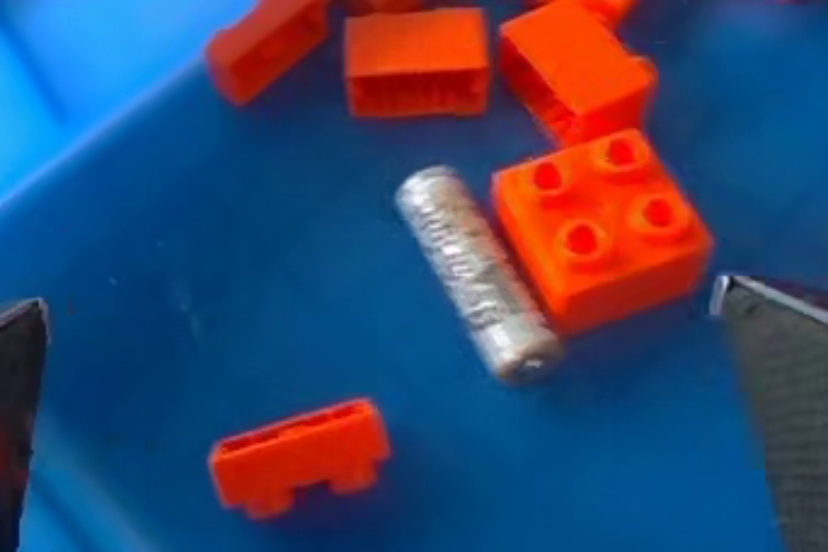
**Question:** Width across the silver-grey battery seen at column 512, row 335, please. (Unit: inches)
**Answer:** 0.5

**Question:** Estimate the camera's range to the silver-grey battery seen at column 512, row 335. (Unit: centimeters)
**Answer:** 17.5

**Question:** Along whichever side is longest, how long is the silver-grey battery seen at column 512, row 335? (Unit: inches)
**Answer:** 1.9

